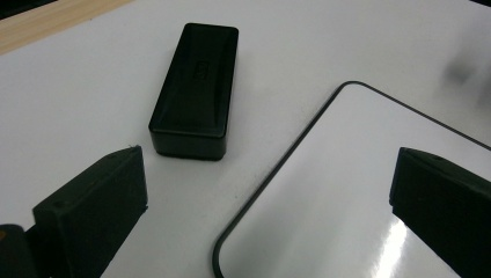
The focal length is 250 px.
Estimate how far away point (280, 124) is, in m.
0.20
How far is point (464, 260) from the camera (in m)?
0.07
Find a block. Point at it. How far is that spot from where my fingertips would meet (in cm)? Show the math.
Where the fingertips would meet: at (267, 155), depth: about 11.4 cm
Block: at (195, 90), depth: about 17.8 cm
Forward = object depth - fingertip depth = 17.8 - 11.4 = 6.4 cm
Right of the fingertips: about -4.5 cm
Down from the fingertips: about -4.2 cm
Straight-line distance = sqrt(forward^2 + right^2 + down^2) = sqrt(6.4^2 + (-4.5)^2 + (-4.2)^2) = 8.9 cm
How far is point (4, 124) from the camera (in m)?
0.18
